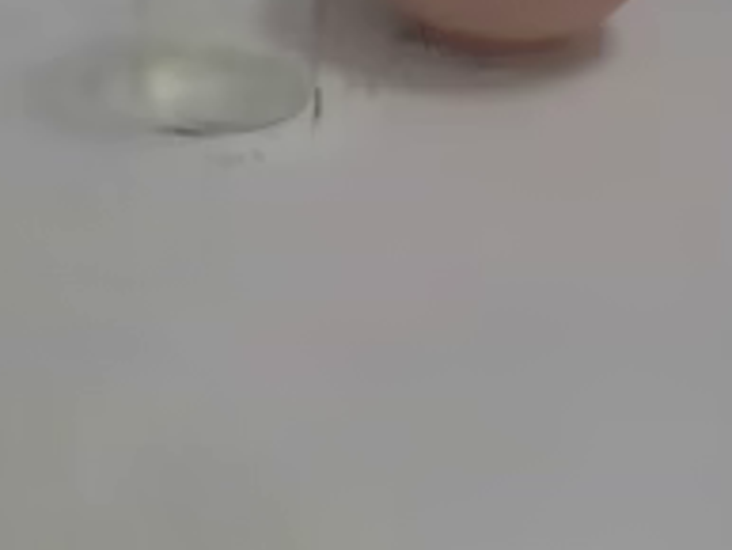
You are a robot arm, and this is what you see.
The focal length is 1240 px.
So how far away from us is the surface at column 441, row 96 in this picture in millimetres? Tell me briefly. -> 516mm or so.
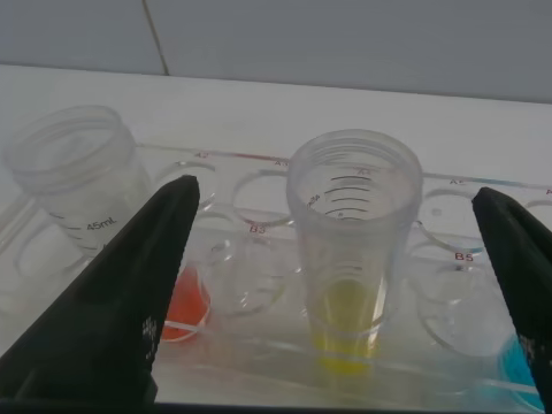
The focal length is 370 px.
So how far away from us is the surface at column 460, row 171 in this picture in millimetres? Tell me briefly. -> 250mm or so.
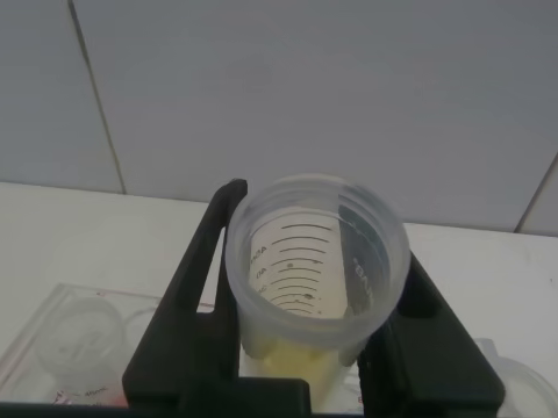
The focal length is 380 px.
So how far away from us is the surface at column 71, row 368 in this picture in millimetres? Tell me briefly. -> 130mm or so.
